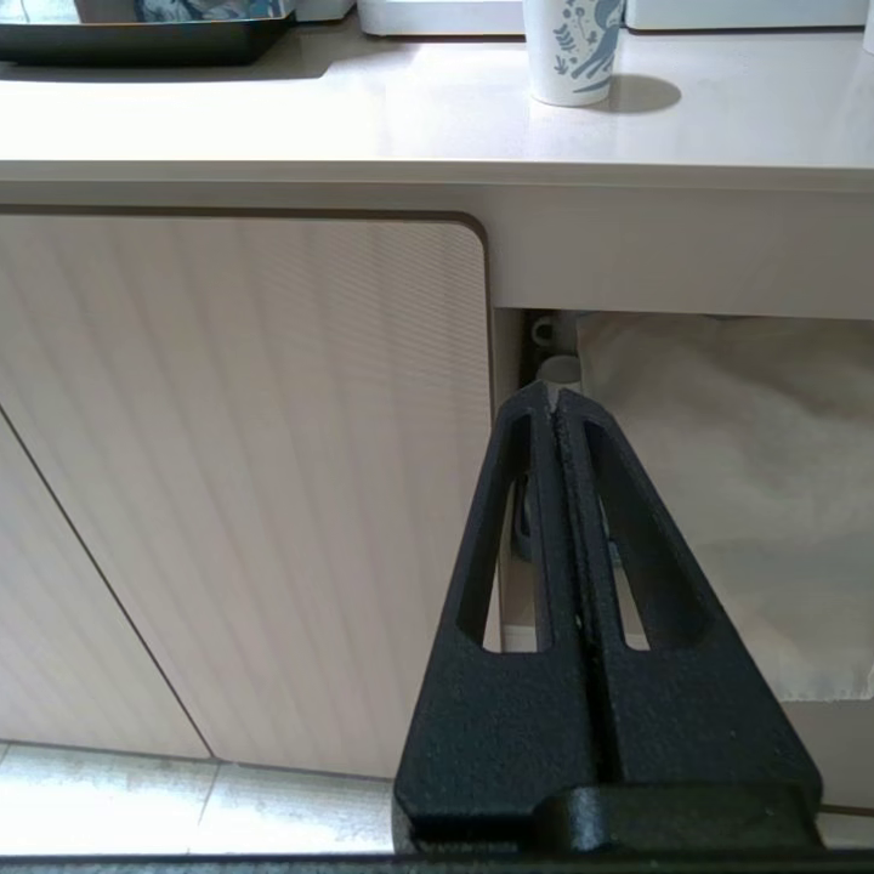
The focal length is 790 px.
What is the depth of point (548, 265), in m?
0.517
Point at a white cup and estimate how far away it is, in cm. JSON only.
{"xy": [588, 52], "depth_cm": 49.8}
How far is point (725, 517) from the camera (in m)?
0.776
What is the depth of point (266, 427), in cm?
62.9
